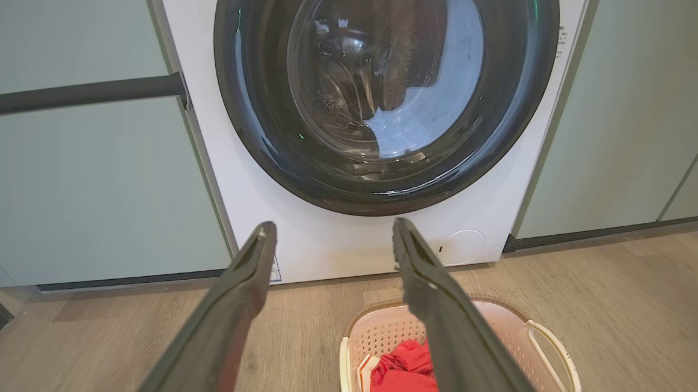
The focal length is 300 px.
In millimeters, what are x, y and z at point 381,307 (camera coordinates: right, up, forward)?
(53, -183, 487)

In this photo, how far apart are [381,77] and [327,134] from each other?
5.01 inches

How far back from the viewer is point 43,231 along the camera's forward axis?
0.542 meters

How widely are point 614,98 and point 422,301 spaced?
67.8 cm

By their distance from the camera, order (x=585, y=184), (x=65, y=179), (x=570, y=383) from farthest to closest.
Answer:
(x=585, y=184)
(x=65, y=179)
(x=570, y=383)

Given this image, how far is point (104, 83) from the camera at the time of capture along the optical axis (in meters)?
0.404

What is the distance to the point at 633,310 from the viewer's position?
625mm

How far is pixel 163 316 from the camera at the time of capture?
65.8cm

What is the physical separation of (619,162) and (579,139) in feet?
0.468

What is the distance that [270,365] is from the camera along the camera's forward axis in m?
0.559

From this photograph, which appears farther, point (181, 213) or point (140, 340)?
point (140, 340)

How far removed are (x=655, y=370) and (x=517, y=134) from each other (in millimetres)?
512

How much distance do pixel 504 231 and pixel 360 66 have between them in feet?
1.575

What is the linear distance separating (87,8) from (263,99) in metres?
0.245

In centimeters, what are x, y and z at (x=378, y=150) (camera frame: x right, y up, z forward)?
(5.1, 7.9, 51.6)

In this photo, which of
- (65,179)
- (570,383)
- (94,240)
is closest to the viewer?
(570,383)

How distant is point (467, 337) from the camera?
6.3 cm

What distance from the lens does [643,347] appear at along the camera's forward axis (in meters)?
0.555

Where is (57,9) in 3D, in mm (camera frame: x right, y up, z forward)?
(-374, 240, 343)

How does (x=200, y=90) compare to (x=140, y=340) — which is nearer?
(x=200, y=90)

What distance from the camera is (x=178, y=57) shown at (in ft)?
1.301

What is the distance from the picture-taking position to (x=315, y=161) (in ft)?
1.632
